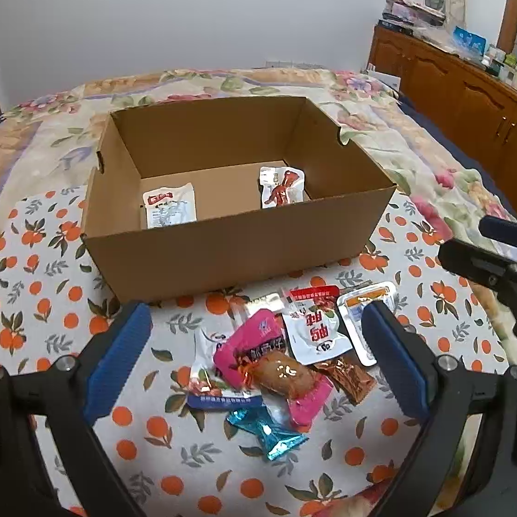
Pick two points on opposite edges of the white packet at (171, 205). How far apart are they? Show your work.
Actual size ≈ 7.4 cm
Edges: (144, 210), (195, 202)
Size in the image = √((195 - 144)² + (210 - 202)²) = 52 px
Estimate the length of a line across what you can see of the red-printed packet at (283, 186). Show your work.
Actual size ≈ 6.7 cm
Edges: (261, 187), (304, 186)
Size in the image = √((304 - 261)² + (187 - 186)²) = 43 px
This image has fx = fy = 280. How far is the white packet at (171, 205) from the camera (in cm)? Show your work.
Depth = focal length · actual size / size in the image = 280 · 7.4 / 52 = 39.8 cm
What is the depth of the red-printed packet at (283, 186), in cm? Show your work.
Depth = focal length · actual size / size in the image = 280 · 6.7 / 43 = 43.6 cm
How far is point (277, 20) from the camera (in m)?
1.410
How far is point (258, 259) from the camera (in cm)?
28.8
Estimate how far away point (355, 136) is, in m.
0.654
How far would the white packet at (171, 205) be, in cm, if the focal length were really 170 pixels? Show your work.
Depth = focal length · actual size / size in the image = 170 · 7.4 / 52 = 24.2 cm
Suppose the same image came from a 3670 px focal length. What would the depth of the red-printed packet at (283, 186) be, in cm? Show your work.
Depth = focal length · actual size / size in the image = 3670 · 6.7 / 43 = 571.8 cm
